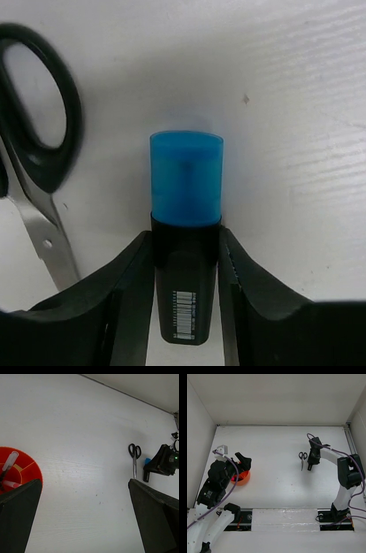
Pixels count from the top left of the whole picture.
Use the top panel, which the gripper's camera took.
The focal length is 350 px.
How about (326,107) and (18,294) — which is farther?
(18,294)

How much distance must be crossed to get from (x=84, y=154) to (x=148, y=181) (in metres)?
0.027

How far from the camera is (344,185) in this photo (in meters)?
0.135

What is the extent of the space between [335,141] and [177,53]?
0.214 feet

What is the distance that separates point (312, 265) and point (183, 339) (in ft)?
0.227

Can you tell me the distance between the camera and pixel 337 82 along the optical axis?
118 millimetres

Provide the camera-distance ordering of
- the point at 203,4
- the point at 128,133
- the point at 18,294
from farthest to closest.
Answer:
the point at 18,294
the point at 128,133
the point at 203,4

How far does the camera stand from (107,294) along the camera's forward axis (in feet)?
0.265

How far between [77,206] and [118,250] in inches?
1.09

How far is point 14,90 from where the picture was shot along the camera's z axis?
0.425 ft

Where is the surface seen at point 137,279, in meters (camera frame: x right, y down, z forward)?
(-0.013, 0.027, 0.097)

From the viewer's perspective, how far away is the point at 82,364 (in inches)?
2.19

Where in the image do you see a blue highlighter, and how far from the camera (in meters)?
(186, 185), 0.124 meters

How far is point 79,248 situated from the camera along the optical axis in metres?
0.161

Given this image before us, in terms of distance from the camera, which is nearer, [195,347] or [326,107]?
[326,107]

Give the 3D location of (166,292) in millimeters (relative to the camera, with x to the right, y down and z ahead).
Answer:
(-7, 46, 148)

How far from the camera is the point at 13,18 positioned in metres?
0.119

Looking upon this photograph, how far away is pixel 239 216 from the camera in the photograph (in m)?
0.145
